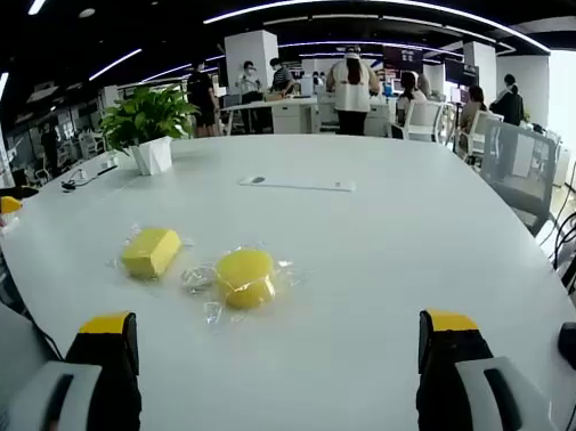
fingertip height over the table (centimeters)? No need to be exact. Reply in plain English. The drop is 13 cm.
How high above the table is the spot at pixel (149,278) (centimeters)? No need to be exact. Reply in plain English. It's 0 cm up.
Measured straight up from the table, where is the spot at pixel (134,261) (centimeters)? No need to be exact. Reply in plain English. It's 3 cm up.
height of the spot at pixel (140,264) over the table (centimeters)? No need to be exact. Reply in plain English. Its height is 3 cm.
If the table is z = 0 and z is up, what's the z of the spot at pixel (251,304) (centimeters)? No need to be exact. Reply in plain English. Its height is 0 cm.
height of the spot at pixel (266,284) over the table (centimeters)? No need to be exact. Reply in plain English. It's 3 cm up.
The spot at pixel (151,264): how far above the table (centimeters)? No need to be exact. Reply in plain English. It's 3 cm up.
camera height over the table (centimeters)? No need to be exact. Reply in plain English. It's 24 cm up.
